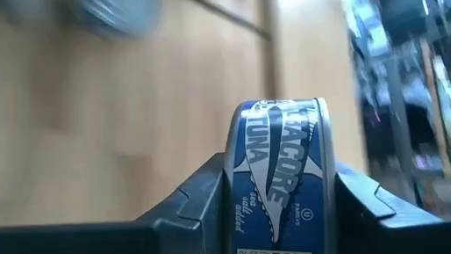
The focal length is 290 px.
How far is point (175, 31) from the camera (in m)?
0.365
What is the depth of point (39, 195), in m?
0.227
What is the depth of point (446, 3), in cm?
319.5
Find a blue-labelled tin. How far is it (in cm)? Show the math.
Location: (279, 151)
Edge pixels: (229, 185), (333, 185)
Size in pixels = 333 − 229 = 104 px
True size ≈ 3.0 cm
Depth = focal length × true size / size in pixels = 290 × 3.0 / 104 = 8.4 cm
